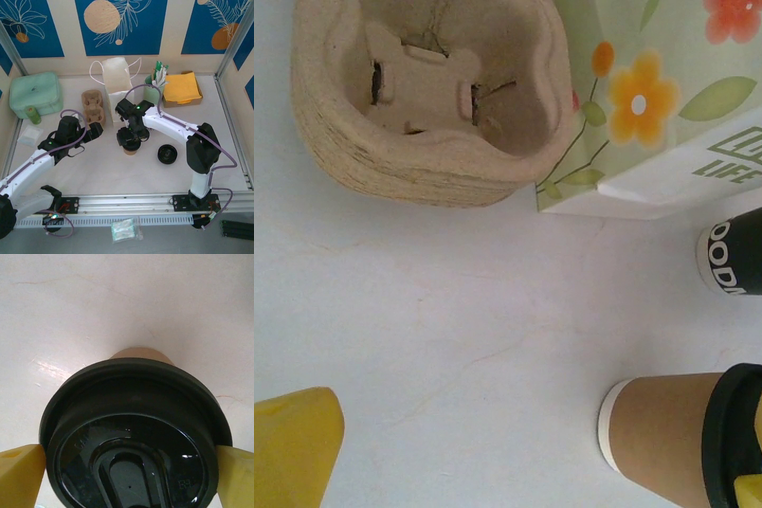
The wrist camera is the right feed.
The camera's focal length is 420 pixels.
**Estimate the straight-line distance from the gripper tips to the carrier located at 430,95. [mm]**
roughly 156 mm

